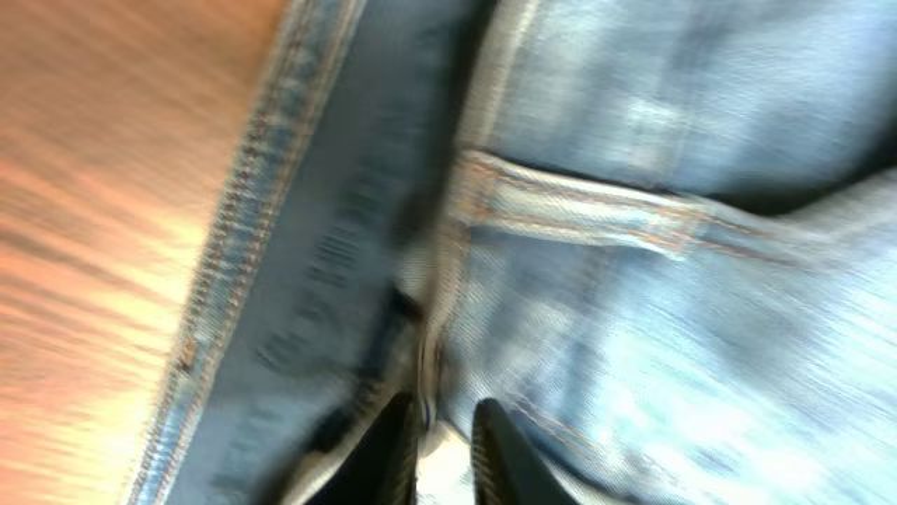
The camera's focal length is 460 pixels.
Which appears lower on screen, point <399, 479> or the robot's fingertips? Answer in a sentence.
In the picture, point <399, 479> appears lower than the robot's fingertips.
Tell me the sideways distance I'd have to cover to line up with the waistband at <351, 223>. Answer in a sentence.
The lateral offset of the waistband at <351, 223> from the gripper fingertips is 2.1 cm to the left.
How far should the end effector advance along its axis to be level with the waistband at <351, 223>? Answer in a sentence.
For the fingertips to be even with the waistband at <351, 223>, the arm must advance 2.2 cm.
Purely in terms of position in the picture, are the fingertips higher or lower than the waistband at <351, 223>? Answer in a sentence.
In the picture, the fingertips appear lower than the waistband at <351, 223>.
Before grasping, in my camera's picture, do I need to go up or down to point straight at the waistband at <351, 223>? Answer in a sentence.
Per the wrist feed, pointing the jaws at the waistband at <351, 223> needs a move up.
